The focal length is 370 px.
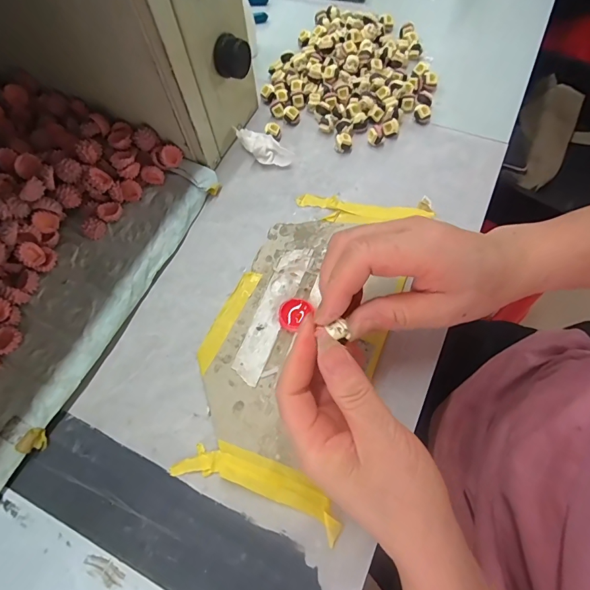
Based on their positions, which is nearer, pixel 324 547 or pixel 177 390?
pixel 324 547

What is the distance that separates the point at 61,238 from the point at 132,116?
125 mm

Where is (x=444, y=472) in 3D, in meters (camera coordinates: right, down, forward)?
(0.145, 0.173, 0.365)

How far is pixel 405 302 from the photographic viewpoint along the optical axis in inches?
8.40

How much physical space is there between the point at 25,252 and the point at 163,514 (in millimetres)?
227

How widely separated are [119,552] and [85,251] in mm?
229

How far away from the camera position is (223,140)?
14.46 inches

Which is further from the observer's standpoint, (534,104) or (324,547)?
(534,104)

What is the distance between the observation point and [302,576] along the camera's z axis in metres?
0.226

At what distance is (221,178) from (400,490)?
302mm

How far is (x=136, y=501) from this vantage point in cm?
25.0

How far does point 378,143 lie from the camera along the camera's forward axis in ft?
1.194

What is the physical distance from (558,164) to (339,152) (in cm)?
53.4

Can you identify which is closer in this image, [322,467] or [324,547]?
[322,467]

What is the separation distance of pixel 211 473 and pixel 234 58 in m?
0.323

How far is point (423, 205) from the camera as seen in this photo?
33.3cm

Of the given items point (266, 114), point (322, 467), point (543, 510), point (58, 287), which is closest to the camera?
point (322, 467)

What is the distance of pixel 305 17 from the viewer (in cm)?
46.0

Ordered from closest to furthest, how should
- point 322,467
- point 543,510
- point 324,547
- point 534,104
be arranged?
1. point 322,467
2. point 324,547
3. point 543,510
4. point 534,104

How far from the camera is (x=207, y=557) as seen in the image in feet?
0.767

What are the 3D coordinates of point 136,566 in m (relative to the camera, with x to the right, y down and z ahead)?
(-0.098, 0.168, 0.232)

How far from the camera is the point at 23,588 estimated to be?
229 millimetres

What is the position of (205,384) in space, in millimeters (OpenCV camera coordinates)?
(-66, 67, 278)
